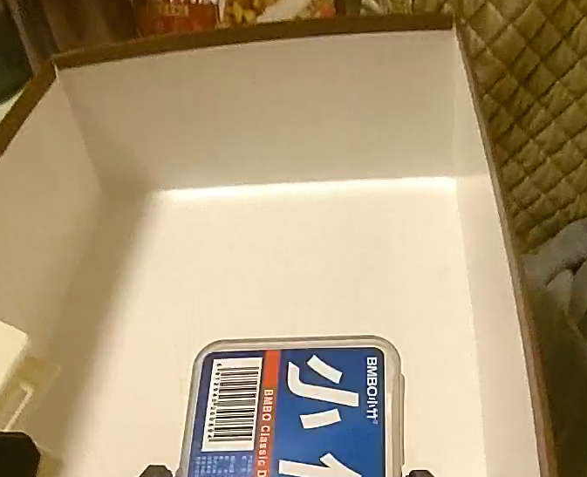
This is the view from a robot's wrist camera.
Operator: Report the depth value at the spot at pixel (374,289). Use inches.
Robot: Roughly 14.0 inches
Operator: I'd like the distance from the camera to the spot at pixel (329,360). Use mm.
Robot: Roughly 144 millimetres
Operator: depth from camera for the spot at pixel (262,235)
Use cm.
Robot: Roughly 40.1 centimetres
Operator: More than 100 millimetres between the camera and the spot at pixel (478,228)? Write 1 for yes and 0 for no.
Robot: 1
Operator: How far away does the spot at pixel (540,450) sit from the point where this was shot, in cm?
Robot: Roughly 16.1 centimetres
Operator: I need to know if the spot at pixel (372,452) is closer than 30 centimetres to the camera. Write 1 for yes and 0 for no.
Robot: 1
